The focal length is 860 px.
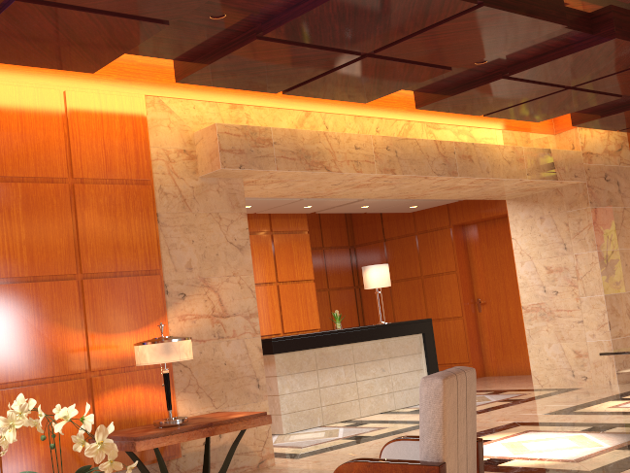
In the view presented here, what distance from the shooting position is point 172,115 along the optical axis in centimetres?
787

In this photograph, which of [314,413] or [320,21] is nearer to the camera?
[320,21]

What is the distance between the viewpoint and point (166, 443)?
6262mm

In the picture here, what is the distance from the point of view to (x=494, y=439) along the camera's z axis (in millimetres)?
8147

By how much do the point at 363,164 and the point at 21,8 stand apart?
464 cm

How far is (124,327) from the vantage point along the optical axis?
7158mm

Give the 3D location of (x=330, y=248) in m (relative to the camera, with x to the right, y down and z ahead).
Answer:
(0.30, 0.22, 16.67)

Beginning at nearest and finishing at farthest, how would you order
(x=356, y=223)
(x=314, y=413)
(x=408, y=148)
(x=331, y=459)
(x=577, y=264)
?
(x=331, y=459), (x=408, y=148), (x=314, y=413), (x=577, y=264), (x=356, y=223)

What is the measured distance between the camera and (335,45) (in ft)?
20.9

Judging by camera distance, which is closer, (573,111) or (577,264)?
(573,111)

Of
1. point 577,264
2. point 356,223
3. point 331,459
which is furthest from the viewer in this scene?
point 356,223

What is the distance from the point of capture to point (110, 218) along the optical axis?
723cm

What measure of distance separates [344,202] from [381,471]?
28.1 ft

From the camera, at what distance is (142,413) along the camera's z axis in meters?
7.14

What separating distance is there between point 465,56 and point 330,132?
77.5 inches

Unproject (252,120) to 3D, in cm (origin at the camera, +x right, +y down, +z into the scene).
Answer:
(-62, -115, 853)

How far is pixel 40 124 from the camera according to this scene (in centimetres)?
692

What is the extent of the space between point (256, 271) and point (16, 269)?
22.2ft

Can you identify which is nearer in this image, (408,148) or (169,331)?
(169,331)

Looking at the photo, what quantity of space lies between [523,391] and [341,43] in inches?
284

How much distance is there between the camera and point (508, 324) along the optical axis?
14849 millimetres

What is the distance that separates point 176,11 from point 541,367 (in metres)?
8.86

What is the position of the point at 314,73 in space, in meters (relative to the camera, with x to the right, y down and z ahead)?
(-0.01, -1.33, 7.03)
